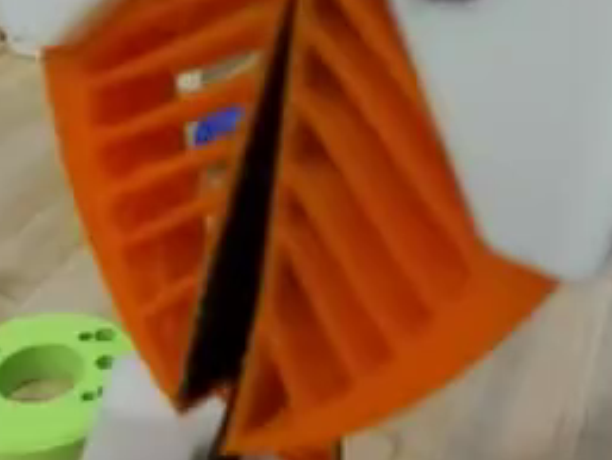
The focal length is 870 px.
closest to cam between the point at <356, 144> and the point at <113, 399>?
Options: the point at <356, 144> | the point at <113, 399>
the point at <356, 144>
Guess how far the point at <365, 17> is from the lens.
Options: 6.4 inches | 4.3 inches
4.3 inches
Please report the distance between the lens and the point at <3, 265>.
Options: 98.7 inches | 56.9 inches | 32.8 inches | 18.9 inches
18.9 inches
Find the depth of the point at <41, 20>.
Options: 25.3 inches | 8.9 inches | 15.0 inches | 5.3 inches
5.3 inches
